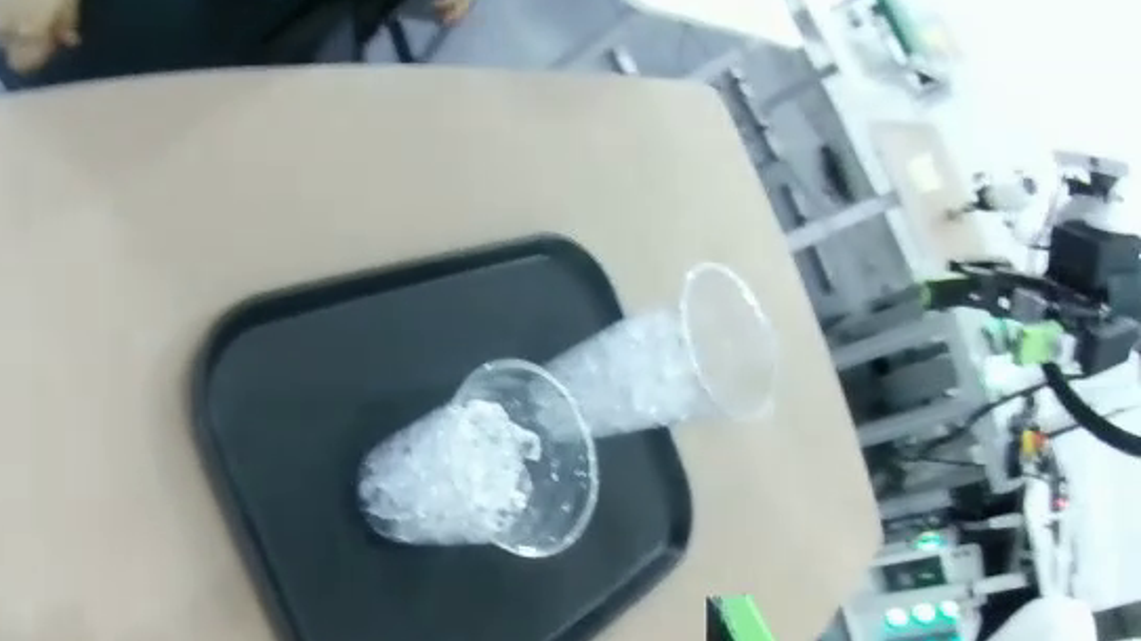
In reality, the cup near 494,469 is 11.0 centimetres wide.
